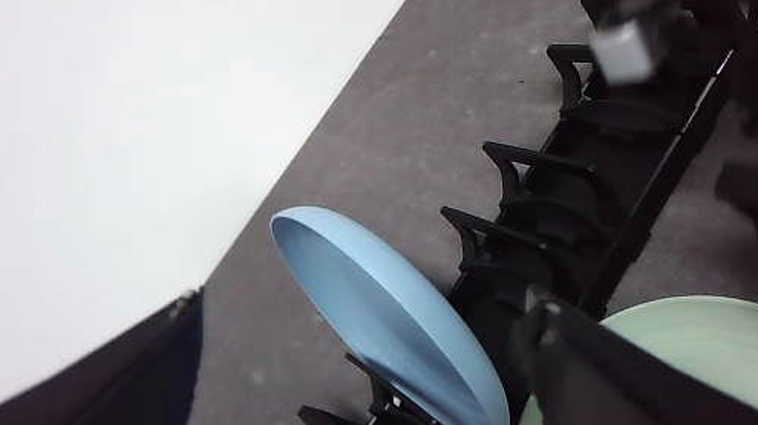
### Would the green plate seen at (744, 349) have to move rightward in the picture to reach its centre?
no

### Ignoring the half of the frame that the part of the green plate seen at (744, 349) is in, which half remains to look at, left or right?
left

